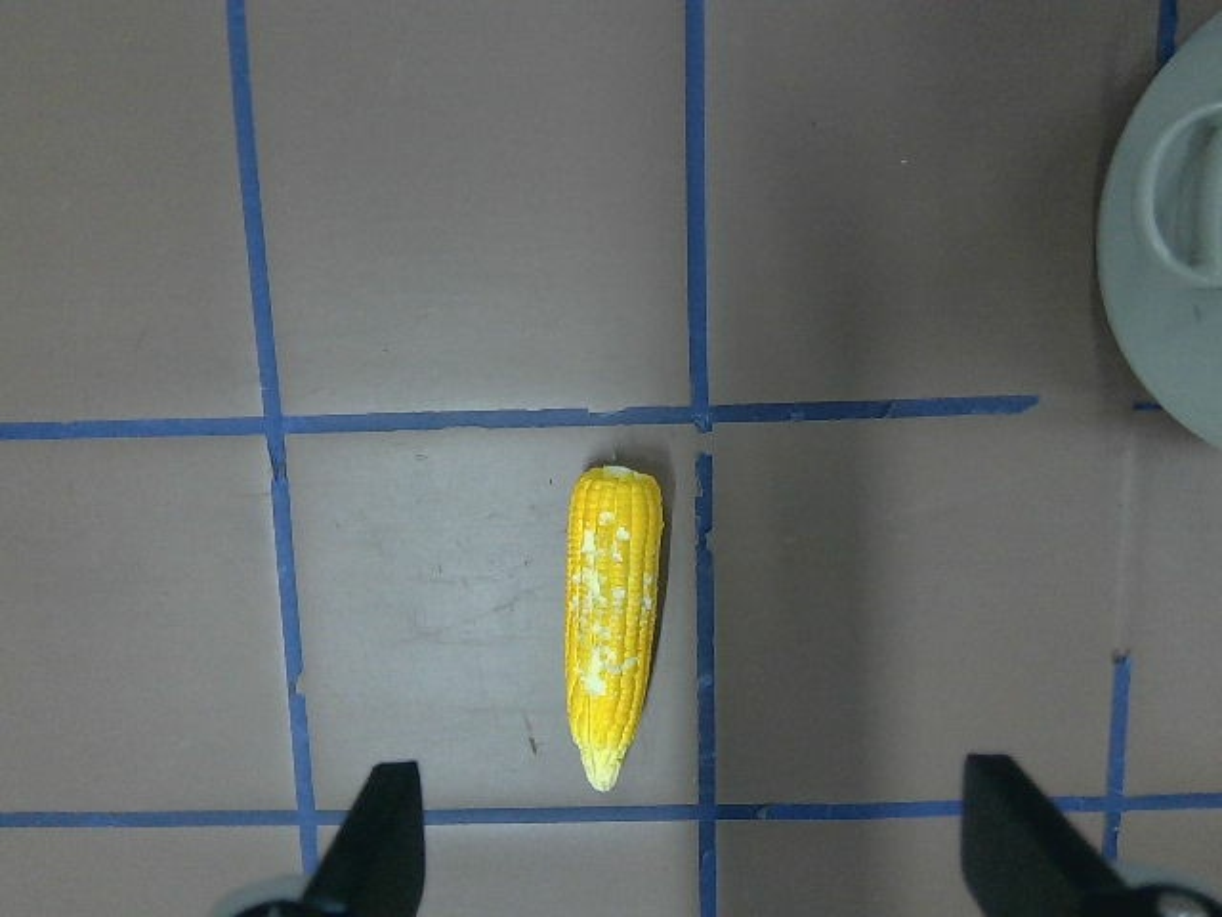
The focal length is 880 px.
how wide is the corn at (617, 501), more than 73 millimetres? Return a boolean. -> False
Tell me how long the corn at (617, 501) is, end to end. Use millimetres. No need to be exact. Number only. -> 174
